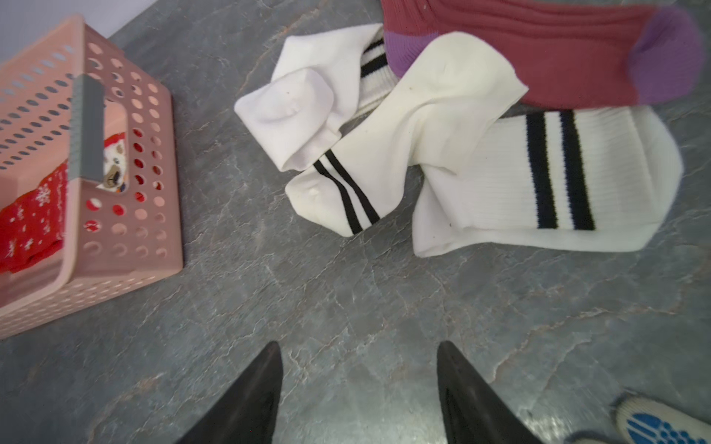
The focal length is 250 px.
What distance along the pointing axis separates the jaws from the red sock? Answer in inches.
The red sock is 4.8 inches ahead.
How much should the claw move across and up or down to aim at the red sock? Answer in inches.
Move 5.7 inches to the right and 4.0 inches up.
